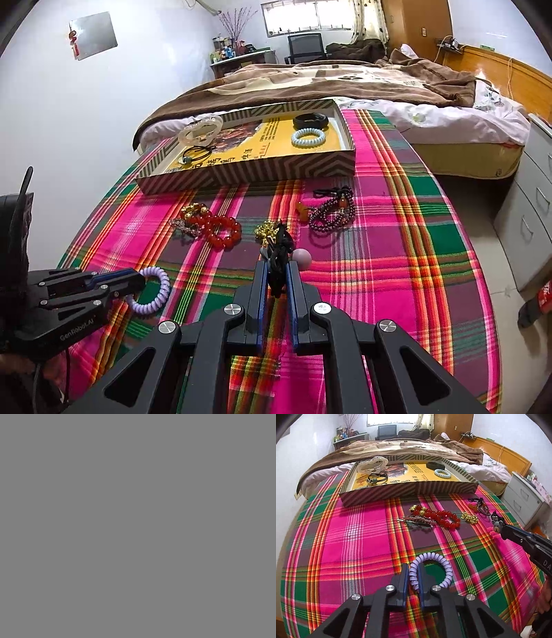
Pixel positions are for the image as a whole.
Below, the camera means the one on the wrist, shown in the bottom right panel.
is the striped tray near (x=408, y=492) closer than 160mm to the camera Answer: no
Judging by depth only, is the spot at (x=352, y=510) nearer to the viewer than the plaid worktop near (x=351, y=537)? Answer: no
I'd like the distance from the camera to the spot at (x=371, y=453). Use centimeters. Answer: 66.1cm
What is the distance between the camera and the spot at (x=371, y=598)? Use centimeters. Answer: 6.7cm
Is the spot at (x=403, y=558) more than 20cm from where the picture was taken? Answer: no
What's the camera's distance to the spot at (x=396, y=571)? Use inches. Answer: 4.8in
